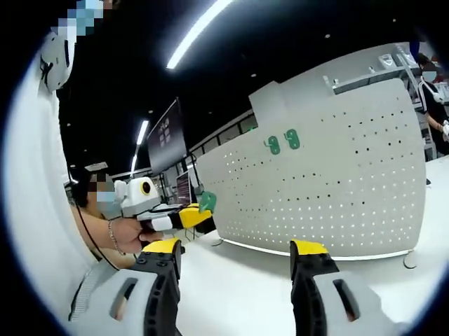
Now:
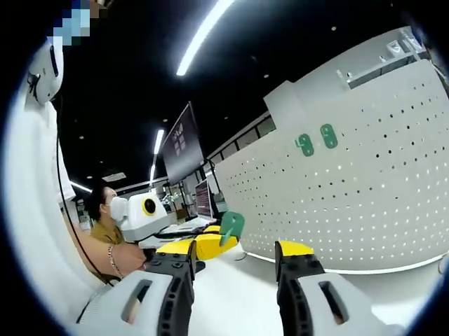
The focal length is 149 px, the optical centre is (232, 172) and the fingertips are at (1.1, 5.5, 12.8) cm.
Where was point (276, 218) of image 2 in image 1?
[252, 206]
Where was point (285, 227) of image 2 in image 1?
[261, 215]
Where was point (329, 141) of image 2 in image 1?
[292, 143]
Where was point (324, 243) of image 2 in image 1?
[297, 230]
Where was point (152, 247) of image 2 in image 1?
[148, 218]
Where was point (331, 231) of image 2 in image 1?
[303, 218]
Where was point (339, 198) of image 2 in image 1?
[310, 189]
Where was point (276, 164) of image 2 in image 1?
[253, 158]
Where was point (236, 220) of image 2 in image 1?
[210, 198]
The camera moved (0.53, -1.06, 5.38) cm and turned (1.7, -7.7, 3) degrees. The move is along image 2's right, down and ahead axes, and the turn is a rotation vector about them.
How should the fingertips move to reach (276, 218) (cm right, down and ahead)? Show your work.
Match in image 1: (252, 206)
Lens distortion: small
With the camera's turn undone = (252, 206) rotated by (-1.7, 7.7, -3) degrees = (275, 210)
Parallax in y = 210 - 218 = -8 px, too small to triangulate
Estimated depth: about 36.5 cm
Right of the camera: about 11.5 cm
Down from the camera: about 12.1 cm
Offset = (right, down, depth) - fingertips = (11.5, 12.1, 36.5) - (1.1, 5.5, 12.8) = (10.4, 6.6, 23.7) cm
Would the fingertips close on that exact spot? no
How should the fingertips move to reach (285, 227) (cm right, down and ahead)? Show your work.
Match in image 1: (261, 215)
Lens distortion: small
With the camera's turn undone = (261, 215) rotated by (-1.7, 7.7, -3) degrees = (285, 219)
Parallax in y = 219 - 227 = -8 px, too small to triangulate
Estimated depth: about 34.8 cm
Right of the camera: about 13.5 cm
Down from the camera: about 14.4 cm
Offset = (right, down, depth) - fingertips = (13.5, 14.4, 34.8) - (1.1, 5.5, 12.8) = (12.4, 8.9, 22.0) cm
Would the fingertips close on that exact spot? no
